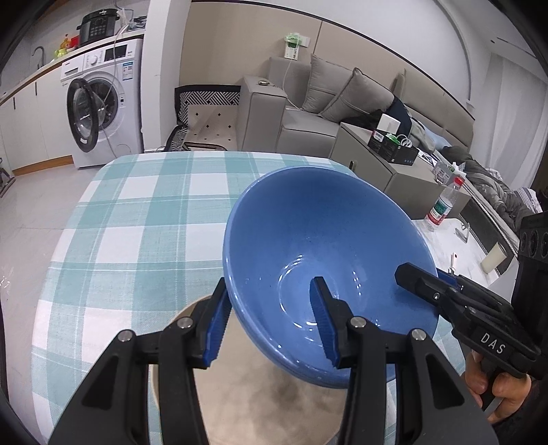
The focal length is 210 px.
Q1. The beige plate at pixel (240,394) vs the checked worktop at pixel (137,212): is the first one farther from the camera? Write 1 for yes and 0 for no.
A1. 0

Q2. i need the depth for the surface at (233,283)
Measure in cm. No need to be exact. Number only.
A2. 10

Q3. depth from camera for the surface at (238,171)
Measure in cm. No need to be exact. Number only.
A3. 45

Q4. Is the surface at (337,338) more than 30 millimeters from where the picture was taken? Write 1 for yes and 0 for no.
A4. 1

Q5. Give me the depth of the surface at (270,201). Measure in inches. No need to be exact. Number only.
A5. 6

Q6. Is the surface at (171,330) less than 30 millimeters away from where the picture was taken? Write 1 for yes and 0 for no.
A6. 0

